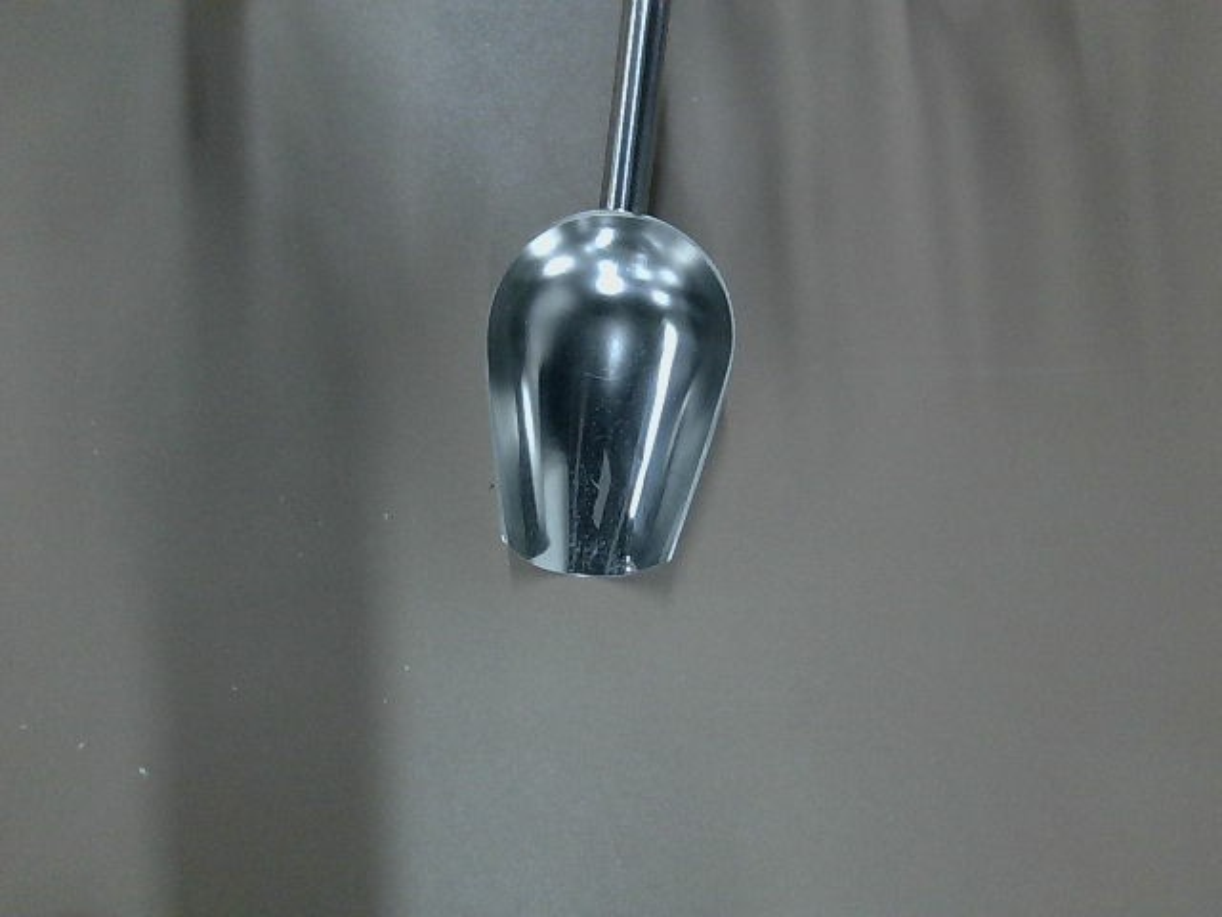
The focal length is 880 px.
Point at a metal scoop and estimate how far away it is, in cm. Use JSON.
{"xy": [613, 323], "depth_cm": 34.1}
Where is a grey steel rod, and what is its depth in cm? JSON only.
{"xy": [621, 180], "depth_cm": 33.9}
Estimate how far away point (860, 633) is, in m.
0.383
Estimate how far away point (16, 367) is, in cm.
36.1
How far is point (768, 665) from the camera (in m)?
0.380
